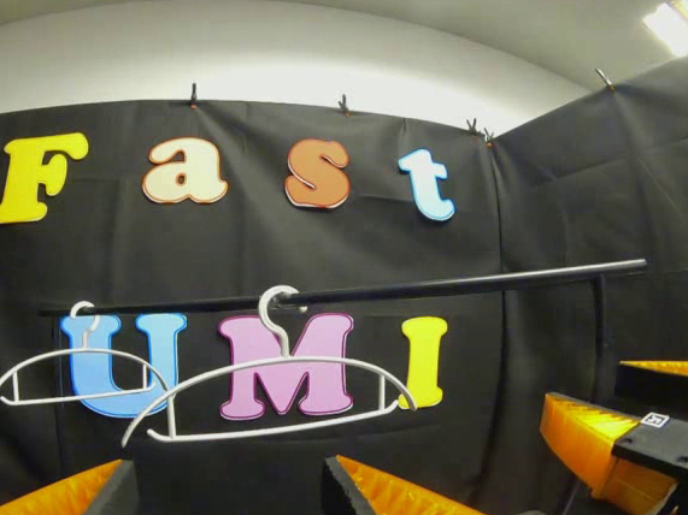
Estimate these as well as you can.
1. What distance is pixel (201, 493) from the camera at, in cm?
75.7 cm
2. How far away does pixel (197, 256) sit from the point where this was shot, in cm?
95.7 cm
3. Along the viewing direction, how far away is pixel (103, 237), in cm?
87.2 cm
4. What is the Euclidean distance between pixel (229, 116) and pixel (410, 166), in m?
0.604 m
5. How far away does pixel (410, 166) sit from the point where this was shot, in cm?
124.0 cm
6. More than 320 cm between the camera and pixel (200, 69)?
no
